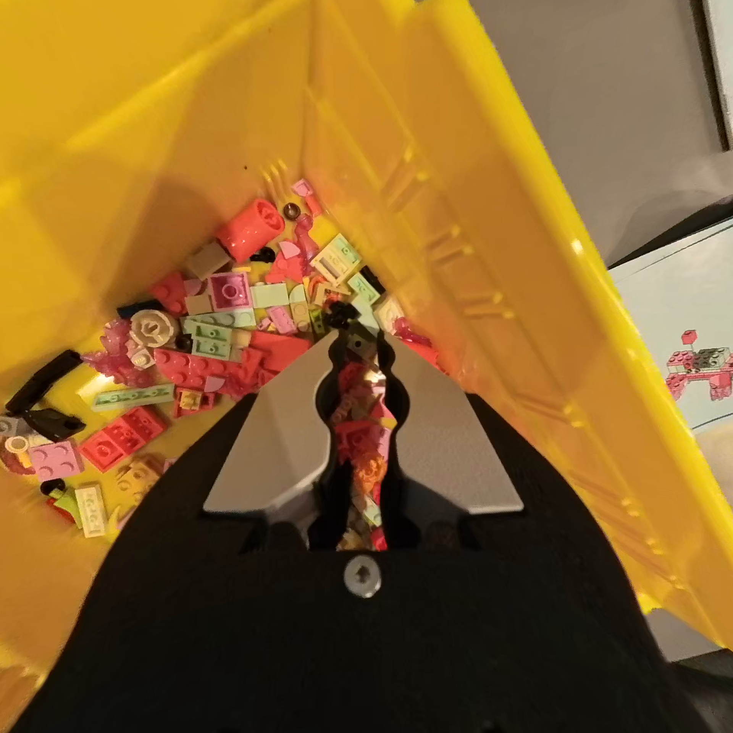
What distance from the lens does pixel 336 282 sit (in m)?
0.147

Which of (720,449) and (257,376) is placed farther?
(720,449)

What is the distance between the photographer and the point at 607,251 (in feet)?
0.605

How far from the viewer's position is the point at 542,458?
0.075 m

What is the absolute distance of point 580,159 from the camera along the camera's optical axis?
0.173 meters

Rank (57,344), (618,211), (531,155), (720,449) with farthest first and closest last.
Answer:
(720,449)
(618,211)
(57,344)
(531,155)

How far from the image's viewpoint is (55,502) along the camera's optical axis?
0.138m

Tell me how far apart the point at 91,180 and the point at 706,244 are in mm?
280

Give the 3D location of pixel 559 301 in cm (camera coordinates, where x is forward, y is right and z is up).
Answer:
(7.6, 4.8, 1.6)

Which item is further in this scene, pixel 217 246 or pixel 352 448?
pixel 352 448

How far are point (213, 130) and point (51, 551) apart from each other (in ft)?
0.581

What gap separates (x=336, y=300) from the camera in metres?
0.151

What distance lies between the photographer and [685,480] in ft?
0.277

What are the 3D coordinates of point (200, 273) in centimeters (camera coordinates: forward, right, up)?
(13.4, -7.2, 4.0)

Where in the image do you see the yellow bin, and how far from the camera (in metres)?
(456, 198), 0.080 metres

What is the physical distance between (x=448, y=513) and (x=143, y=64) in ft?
0.362

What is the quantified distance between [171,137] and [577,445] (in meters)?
0.160

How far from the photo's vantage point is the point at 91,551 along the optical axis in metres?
0.144
